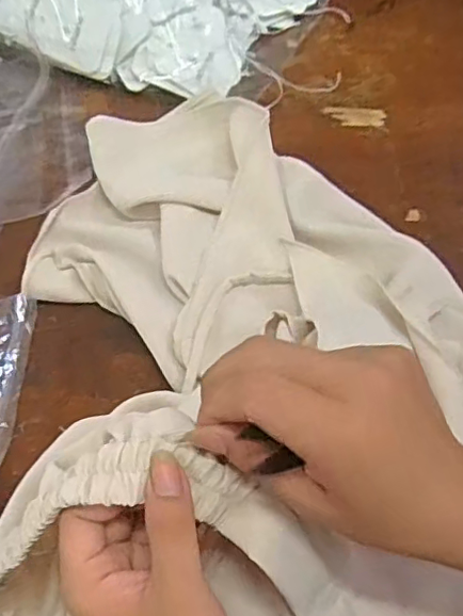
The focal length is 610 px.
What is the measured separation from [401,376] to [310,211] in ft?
0.904

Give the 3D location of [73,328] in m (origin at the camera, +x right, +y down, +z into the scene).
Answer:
(-0.120, 0.021, 0.462)

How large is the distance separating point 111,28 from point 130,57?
3.0cm

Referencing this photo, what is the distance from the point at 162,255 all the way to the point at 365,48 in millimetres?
290

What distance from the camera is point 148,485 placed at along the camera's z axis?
0.243 m

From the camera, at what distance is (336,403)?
0.216 m

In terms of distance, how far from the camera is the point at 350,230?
0.483 meters

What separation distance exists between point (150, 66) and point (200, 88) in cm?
4.8

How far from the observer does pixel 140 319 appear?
1.478 feet

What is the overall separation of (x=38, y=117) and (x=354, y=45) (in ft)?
0.961

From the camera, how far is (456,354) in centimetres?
38.1

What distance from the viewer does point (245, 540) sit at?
0.251 meters

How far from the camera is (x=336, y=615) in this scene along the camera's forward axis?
29.7 centimetres

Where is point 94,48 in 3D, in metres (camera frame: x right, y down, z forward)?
(-0.124, -0.214, 0.613)

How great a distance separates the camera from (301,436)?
21.4 cm

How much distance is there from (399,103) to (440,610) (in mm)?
433

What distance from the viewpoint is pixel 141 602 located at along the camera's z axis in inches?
8.95

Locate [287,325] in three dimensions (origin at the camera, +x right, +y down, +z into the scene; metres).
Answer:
(0.035, 0.017, 0.401)
